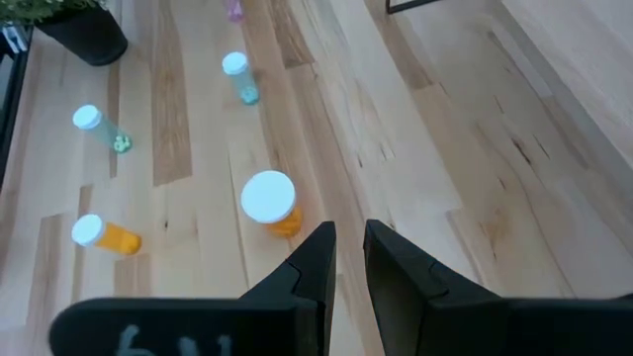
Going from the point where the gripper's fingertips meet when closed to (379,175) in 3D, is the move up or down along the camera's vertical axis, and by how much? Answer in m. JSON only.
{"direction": "up", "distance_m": 0.025}

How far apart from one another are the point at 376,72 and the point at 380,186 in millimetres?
152

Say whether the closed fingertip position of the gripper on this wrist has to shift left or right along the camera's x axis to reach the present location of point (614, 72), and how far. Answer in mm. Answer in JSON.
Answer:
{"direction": "right", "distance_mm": 160}

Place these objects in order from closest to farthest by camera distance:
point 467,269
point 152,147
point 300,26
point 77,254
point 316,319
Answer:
point 316,319, point 467,269, point 77,254, point 152,147, point 300,26

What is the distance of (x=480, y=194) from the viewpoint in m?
0.314

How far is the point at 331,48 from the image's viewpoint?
0.415 meters

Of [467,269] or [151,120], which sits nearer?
[467,269]

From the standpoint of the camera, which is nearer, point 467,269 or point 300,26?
point 467,269

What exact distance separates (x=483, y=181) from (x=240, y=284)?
25.8 cm

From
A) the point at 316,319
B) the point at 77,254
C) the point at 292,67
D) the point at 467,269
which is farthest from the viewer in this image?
the point at 292,67

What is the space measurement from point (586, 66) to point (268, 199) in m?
0.228

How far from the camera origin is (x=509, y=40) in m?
0.391

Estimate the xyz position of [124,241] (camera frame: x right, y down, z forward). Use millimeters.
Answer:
(-192, 59, 309)

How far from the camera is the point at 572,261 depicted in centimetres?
28.0

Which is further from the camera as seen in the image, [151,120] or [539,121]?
[151,120]

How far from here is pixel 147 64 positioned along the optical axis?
43.9 cm

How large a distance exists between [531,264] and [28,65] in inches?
27.07

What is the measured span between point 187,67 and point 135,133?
0.368 ft

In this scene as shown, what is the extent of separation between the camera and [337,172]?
34.0cm

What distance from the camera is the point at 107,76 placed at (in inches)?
17.26

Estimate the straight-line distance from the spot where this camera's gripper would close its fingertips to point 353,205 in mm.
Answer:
216

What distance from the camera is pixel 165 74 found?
1.403 ft

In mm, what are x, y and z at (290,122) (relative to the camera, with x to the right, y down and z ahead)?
(-36, -69, 374)

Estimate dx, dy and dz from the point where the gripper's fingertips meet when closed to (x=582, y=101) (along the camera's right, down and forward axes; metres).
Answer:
(0.137, -0.064, 0.070)

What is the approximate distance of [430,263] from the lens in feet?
0.238

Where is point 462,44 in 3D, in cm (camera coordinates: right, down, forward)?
(17.6, -17.0, 39.5)

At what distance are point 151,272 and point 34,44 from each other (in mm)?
437
